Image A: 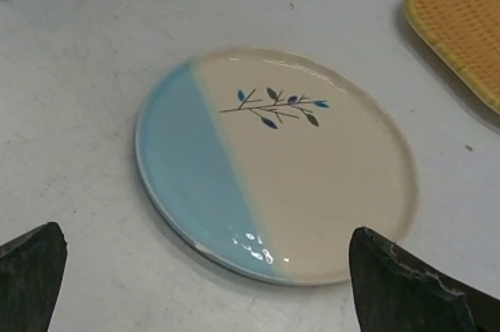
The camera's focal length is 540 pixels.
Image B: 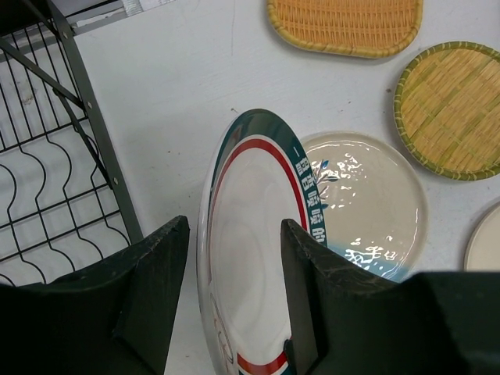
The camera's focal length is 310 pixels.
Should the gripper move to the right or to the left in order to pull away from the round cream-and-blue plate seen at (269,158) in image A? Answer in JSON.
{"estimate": "left"}
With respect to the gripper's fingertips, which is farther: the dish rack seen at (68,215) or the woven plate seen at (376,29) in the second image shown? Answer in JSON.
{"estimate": "woven plate"}
